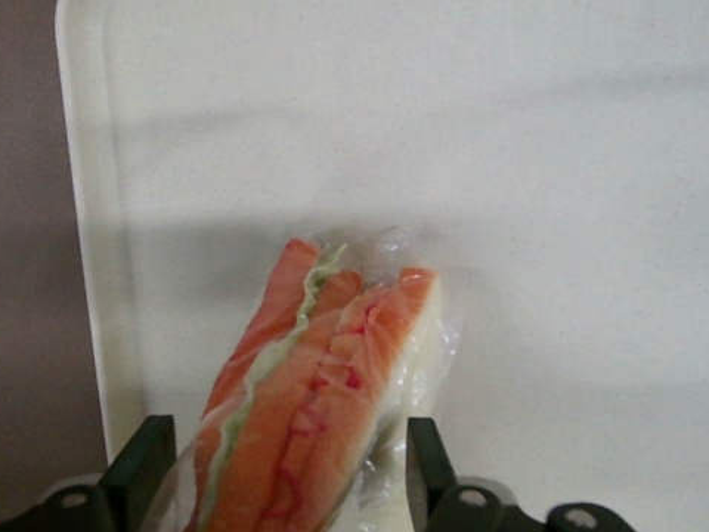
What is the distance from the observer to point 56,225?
0.208 metres

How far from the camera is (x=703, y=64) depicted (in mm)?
179

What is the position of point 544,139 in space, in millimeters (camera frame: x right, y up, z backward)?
(61, 41, -186)

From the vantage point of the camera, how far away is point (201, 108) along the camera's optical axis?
0.633 ft

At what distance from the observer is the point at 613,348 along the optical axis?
197 millimetres

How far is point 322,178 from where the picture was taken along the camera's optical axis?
0.637ft

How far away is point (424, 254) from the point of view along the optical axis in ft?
0.643

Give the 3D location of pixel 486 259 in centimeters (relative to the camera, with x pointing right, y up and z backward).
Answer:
(4.4, 0.2, -19.5)

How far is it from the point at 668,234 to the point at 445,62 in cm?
9.1

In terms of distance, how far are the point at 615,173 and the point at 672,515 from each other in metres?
0.122

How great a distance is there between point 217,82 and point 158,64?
22mm

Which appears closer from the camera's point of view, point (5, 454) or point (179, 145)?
point (179, 145)

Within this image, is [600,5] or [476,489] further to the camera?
[600,5]

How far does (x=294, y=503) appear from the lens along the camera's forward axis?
0.384 feet

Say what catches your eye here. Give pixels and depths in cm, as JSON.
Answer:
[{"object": "sandwich", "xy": [303, 420], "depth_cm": 13.0}]

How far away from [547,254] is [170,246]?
13.0 cm

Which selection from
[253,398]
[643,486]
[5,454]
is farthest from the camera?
[5,454]

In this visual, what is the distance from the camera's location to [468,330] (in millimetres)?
200
